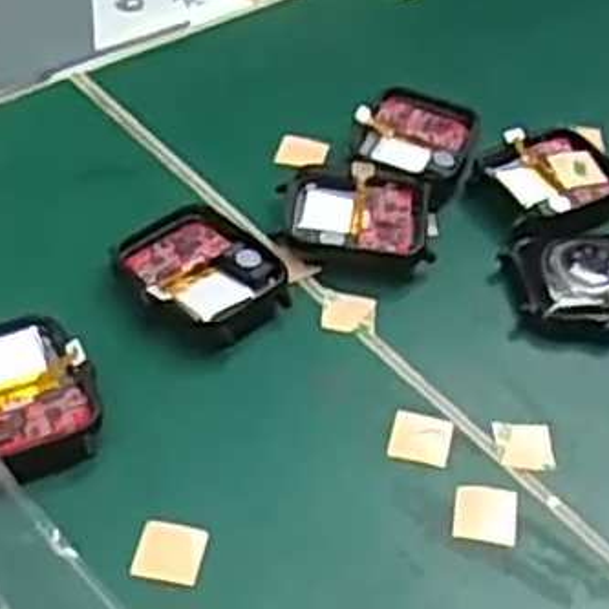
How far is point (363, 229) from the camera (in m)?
0.342
